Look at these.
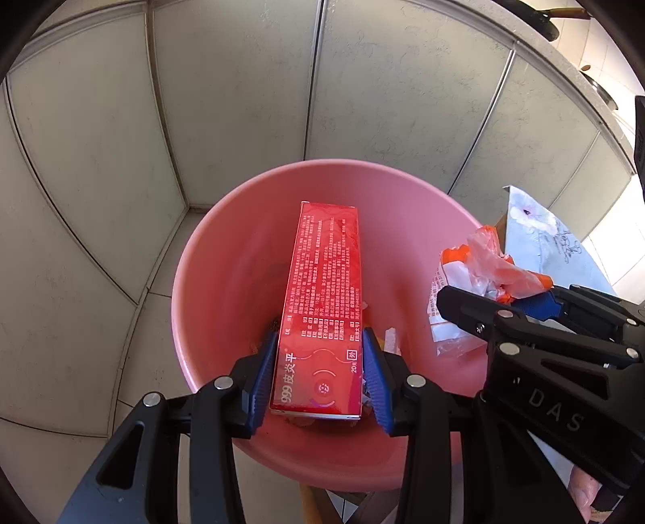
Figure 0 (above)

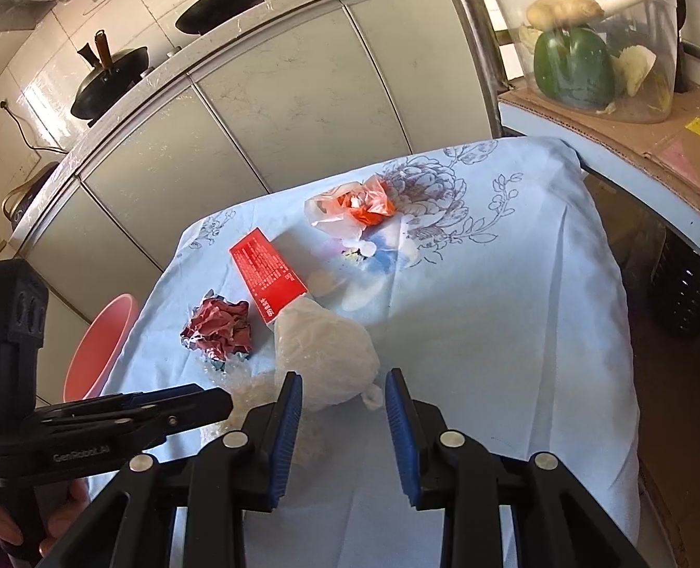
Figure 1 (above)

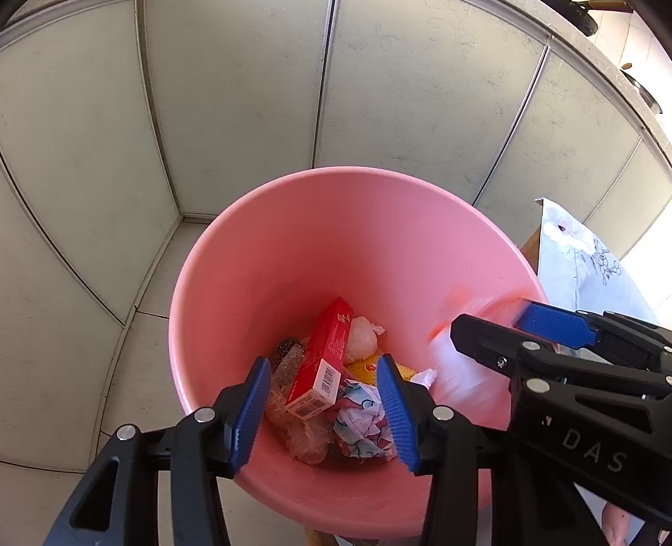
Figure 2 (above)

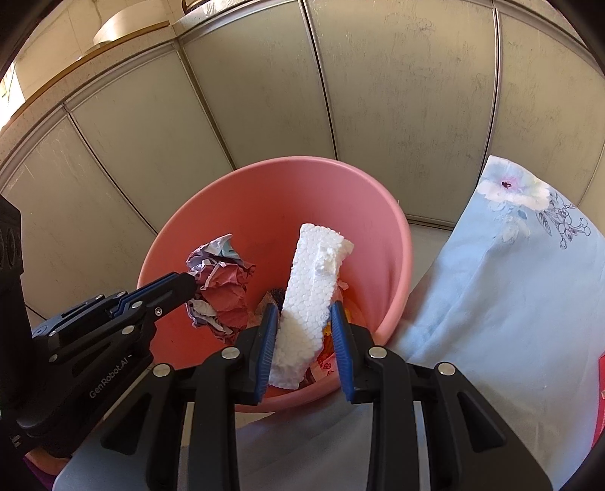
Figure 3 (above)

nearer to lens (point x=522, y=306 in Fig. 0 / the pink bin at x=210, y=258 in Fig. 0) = point x=522, y=306 in Fig. 0
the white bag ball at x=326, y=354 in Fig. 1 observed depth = 16.1 centimeters
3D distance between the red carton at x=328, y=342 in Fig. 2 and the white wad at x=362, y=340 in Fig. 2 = 7.1 centimeters
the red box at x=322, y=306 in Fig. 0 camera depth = 12.3 centimeters
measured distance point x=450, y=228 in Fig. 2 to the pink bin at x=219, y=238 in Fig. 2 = 16.5 centimeters
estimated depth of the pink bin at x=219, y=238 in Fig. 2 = 14.4 centimeters
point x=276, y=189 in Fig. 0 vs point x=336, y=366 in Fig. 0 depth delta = 7.1 centimeters
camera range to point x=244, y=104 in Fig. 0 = 43.4 centimeters
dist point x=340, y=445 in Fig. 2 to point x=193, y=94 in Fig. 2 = 63.4 centimeters
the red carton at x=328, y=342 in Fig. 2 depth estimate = 24.0 centimeters
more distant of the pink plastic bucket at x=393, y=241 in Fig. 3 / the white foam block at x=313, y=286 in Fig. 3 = the pink plastic bucket
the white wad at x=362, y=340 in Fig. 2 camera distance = 30.0 centimeters
